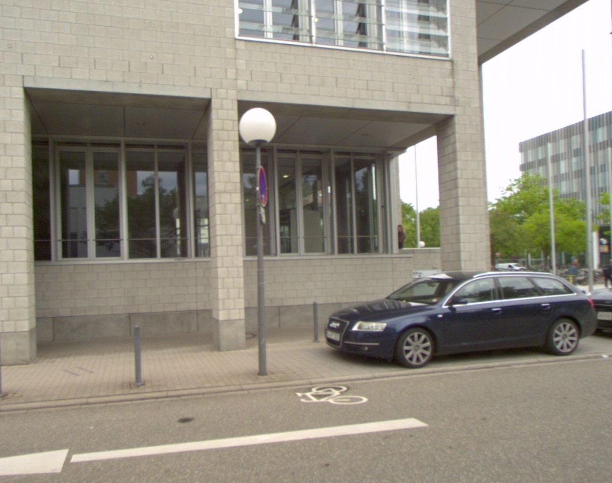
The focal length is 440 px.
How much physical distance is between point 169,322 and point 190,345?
44.7 inches

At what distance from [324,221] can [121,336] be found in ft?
20.0

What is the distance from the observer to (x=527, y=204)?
5650 cm

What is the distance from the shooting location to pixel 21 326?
6.66 meters

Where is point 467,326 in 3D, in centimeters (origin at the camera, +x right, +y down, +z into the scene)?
(246, 137, 743)

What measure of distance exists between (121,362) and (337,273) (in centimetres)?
616

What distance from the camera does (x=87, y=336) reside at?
937 centimetres

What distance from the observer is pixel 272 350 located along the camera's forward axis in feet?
29.1

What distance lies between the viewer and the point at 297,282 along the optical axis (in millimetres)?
11477

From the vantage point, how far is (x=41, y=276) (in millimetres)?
9075

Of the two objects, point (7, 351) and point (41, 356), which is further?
point (41, 356)

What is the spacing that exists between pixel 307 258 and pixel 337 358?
172 inches

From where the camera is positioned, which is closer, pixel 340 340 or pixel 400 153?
pixel 340 340

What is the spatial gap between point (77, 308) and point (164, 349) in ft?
7.99

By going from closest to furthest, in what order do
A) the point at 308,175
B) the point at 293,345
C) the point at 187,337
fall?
the point at 293,345 < the point at 187,337 < the point at 308,175

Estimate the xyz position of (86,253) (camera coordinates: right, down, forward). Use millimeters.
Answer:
(-5269, 280, 9859)

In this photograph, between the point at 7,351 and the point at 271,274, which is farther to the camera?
the point at 271,274

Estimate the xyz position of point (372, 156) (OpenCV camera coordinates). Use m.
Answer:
(1.72, -2.34, 13.00)

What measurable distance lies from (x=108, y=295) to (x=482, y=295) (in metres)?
7.69

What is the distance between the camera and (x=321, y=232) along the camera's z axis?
40.5 ft

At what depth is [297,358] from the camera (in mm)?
8215

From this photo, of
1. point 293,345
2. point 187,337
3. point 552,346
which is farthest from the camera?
point 187,337

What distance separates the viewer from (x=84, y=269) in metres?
9.47
